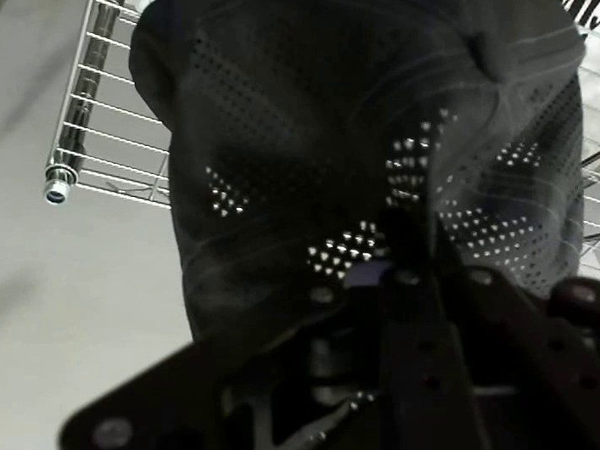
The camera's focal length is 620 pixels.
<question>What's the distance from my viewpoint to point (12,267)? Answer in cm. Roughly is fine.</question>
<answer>85 centimetres</answer>
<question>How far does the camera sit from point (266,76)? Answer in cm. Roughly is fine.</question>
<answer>16 centimetres</answer>
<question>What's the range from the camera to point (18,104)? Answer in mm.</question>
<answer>1068 millimetres</answer>
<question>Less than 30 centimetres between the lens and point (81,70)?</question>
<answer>no</answer>
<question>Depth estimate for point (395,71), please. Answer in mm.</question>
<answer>146 millimetres</answer>
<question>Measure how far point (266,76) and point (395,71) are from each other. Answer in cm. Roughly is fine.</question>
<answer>3 centimetres</answer>
